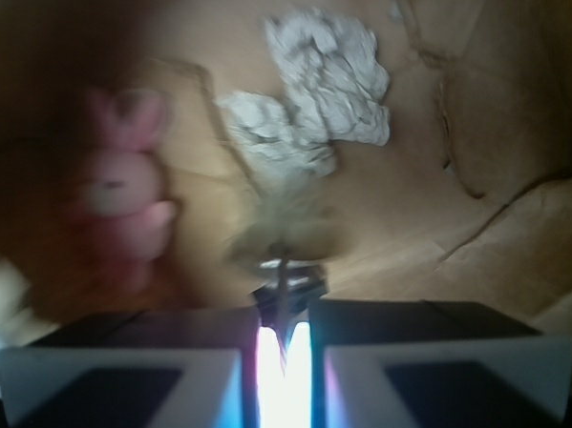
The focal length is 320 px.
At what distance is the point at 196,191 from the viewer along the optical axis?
0.564 feet

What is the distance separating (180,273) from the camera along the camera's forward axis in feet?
0.628

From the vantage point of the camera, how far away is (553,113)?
5.64 inches

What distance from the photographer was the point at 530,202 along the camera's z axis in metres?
0.152

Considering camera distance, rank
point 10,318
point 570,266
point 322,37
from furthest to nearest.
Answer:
point 570,266 > point 322,37 > point 10,318

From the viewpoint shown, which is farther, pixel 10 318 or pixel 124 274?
pixel 124 274

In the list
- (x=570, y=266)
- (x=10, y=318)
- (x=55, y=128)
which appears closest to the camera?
(x=10, y=318)

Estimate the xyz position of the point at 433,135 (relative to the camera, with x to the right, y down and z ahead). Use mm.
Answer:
(73, -39, 157)

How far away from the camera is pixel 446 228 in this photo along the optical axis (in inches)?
6.84

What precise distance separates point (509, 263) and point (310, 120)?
4.80 inches

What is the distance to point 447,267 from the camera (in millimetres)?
174

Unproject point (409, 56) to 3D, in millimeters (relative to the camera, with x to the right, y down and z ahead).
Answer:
(57, -73, 143)

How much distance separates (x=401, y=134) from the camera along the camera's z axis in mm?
159

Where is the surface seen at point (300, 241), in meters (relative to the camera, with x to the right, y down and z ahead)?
(0.008, 0.016, 0.180)

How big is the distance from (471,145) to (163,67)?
15.6 cm

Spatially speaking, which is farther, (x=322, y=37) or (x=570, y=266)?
(x=570, y=266)

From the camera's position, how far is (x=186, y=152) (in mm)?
165

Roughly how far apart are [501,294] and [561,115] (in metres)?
0.091

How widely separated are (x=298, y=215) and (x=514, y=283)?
0.112 metres

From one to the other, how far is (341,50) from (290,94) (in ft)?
0.094

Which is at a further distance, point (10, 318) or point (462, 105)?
point (462, 105)

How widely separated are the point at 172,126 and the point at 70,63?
56 mm

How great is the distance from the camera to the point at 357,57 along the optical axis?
13.2cm
